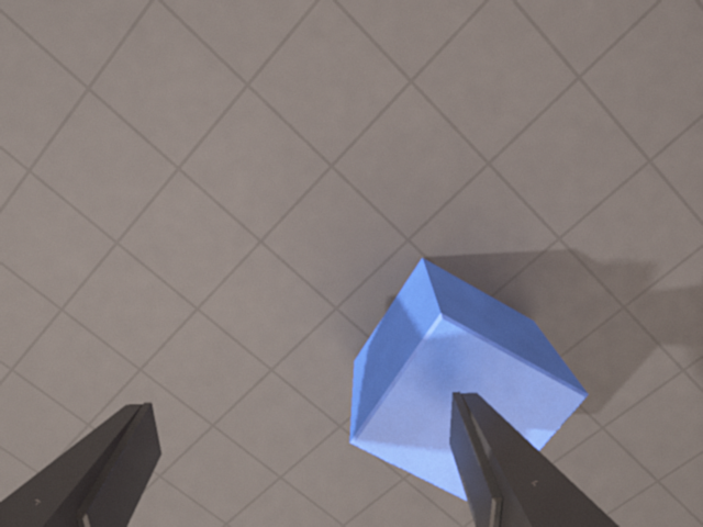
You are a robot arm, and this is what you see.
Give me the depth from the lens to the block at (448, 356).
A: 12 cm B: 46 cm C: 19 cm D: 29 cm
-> A
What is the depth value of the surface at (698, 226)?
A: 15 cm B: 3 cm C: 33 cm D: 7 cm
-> A
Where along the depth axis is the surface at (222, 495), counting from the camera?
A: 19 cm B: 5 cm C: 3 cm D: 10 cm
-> A
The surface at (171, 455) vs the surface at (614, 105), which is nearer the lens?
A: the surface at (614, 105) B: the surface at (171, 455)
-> A
